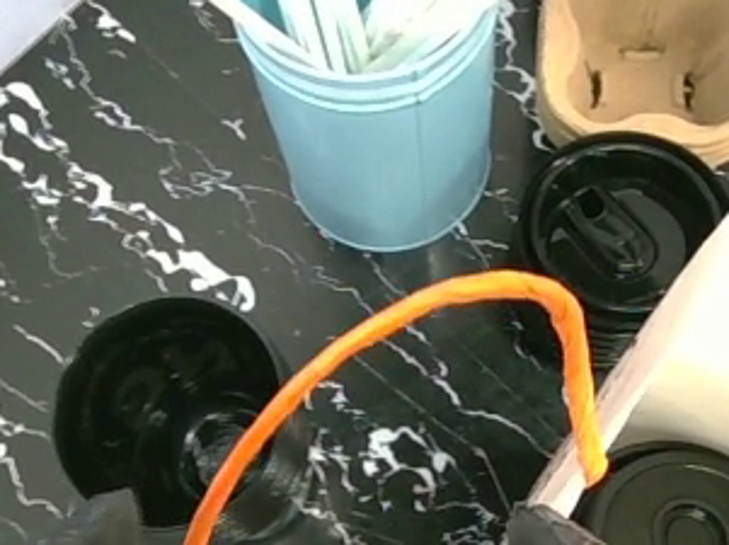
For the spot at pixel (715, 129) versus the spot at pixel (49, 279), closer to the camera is the spot at pixel (715, 129).
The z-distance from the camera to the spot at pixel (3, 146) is 54 centimetres.
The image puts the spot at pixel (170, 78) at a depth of 55 centimetres.
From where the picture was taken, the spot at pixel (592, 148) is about 42 centimetres away.
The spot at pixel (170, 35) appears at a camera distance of 56 centimetres.
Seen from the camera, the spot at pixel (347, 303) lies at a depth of 49 centimetres.
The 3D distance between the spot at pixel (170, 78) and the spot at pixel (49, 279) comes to 13 centimetres.
